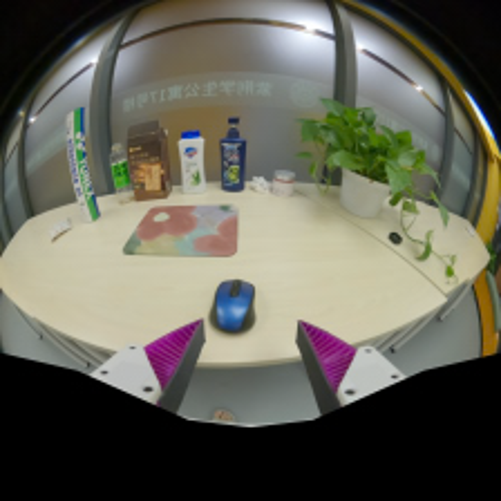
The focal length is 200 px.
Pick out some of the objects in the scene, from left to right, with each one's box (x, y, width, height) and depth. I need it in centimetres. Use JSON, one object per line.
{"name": "small white object", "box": [89, 344, 72, 61], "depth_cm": 6.9}
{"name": "white bottle", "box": [110, 143, 24, 61], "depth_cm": 45.0}
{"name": "floral mouse pad", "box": [123, 206, 114, 51], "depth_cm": 42.4}
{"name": "brown box", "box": [127, 121, 45, 80], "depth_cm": 46.9}
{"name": "white bottle", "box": [179, 130, 27, 62], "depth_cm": 48.4}
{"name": "blue computer mouse", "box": [210, 280, 45, 53], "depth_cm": 24.8}
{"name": "blue pump bottle", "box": [219, 116, 27, 76], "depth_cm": 51.2}
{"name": "crumpled white tissue", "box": [250, 177, 21, 15], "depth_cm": 60.3}
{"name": "small white jar", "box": [271, 170, 24, 27], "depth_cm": 56.1}
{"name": "potted green plant", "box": [297, 98, 159, 182], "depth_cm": 39.7}
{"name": "small white object", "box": [338, 347, 67, 60], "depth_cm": 6.9}
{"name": "small white object", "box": [340, 170, 49, 47], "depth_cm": 49.0}
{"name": "small black object", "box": [389, 233, 14, 11], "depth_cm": 44.0}

